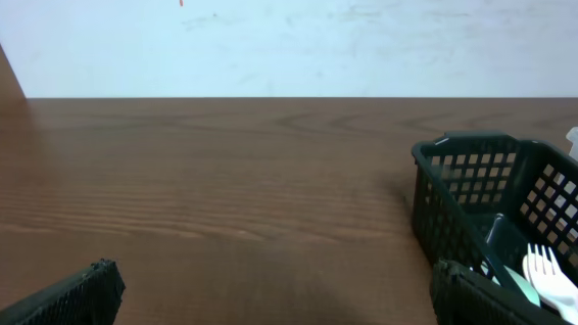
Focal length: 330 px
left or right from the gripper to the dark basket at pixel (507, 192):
right
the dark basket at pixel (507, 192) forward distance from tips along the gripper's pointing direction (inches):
8
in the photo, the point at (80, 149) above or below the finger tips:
above
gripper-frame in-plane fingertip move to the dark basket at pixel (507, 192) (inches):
9 to the right; 4 down
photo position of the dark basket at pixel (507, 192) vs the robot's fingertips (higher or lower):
higher
